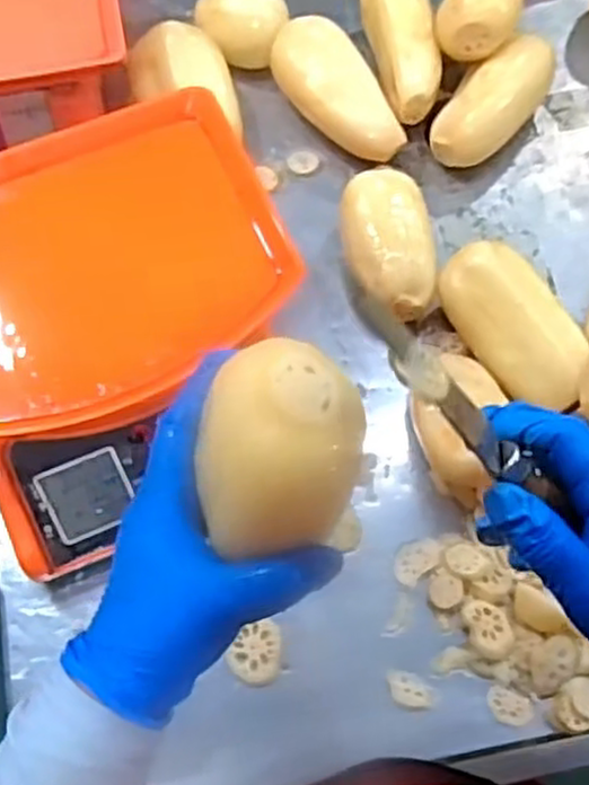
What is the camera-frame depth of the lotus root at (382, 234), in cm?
67.1
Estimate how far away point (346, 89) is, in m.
0.695
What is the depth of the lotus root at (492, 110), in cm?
72.4
